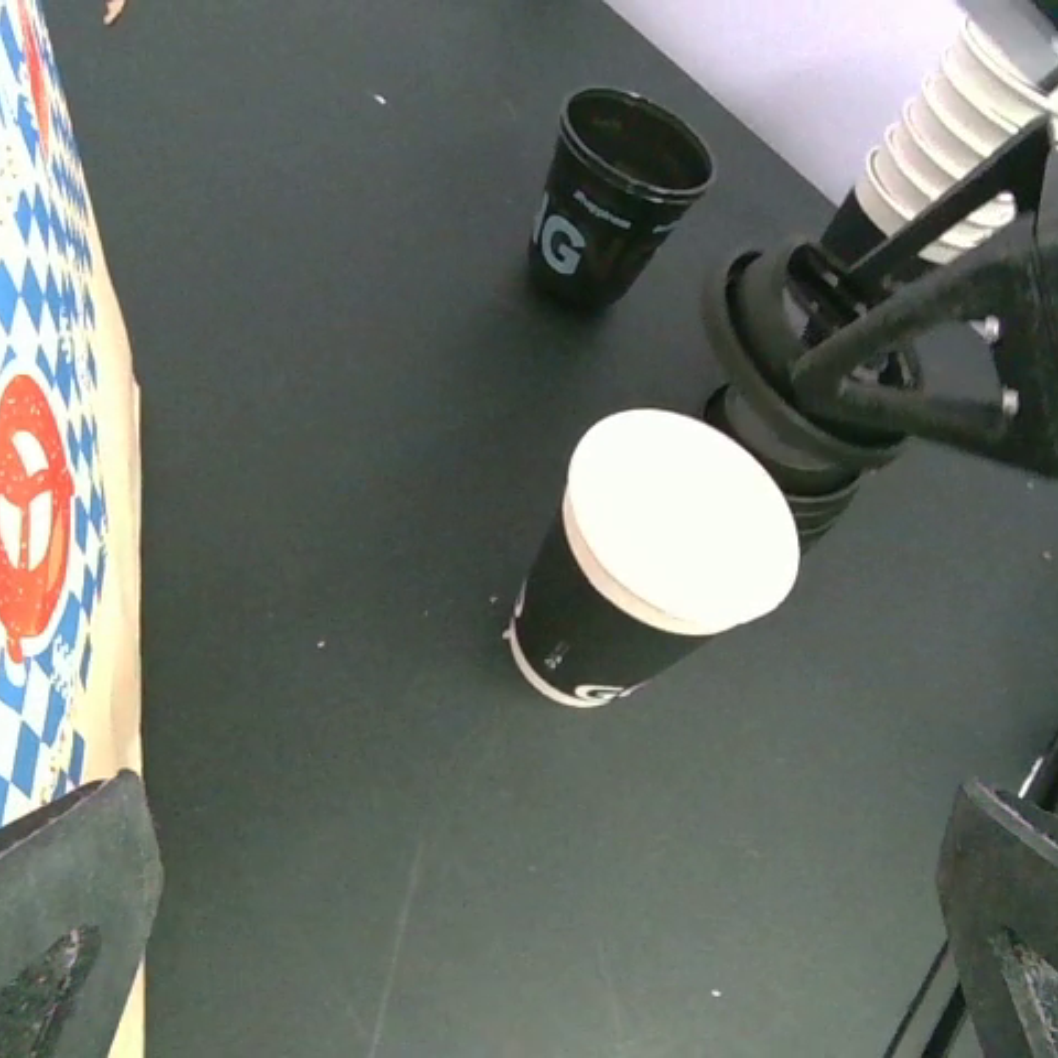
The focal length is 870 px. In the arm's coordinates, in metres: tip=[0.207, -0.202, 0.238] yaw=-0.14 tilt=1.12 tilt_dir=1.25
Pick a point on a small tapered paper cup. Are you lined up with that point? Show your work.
Small tapered paper cup: at (657, 569)
Where the gripper would land if lowered vertically: (290, 1048)
Error right in the image ≈ 0.080 m
Error up in the image ≈ 0.130 m
Image right, in the arm's axes = (cos(yaw), sin(yaw)) = (cos(-0.14), sin(-0.14)) = (0.990, -0.140)
Image up, in the arm's axes = (-sin(yaw), cos(yaw)) = (0.140, 0.990)
Move = error right × image right + error up × image up = 0.080 × (0.990, -0.140) + 0.130 × (0.140, 0.990) = (0.097, 0.118) m
Target = tip + move = (0.207, -0.202) + (0.097, 0.118) = (0.304, -0.084) m
Length of the move = √(0.097² + 0.118²) = 0.153 m
Lined up (within 0.02 m)? 0.153 ≥ 0.02, so no
